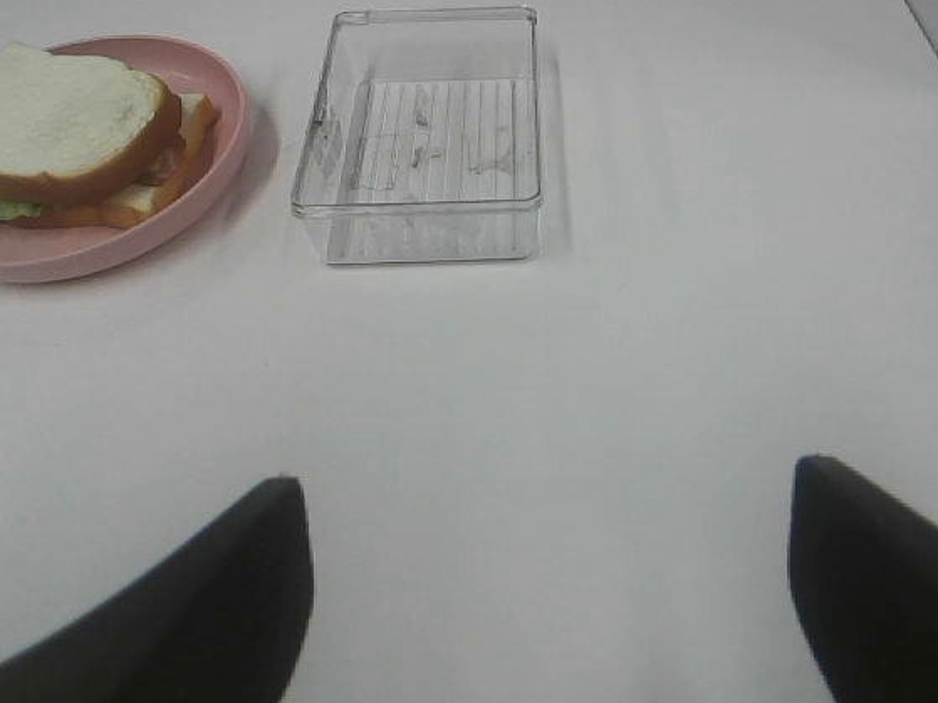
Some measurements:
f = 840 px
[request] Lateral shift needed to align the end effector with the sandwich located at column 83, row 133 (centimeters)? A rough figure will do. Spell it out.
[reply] Left by twenty-four centimetres
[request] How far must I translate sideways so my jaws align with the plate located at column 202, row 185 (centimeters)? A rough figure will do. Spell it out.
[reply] Left by eighteen centimetres
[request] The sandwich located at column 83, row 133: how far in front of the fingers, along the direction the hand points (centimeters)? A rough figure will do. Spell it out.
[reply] Thirty-eight centimetres
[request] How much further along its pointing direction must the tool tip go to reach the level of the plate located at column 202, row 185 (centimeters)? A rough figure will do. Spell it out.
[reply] Thirty-seven centimetres
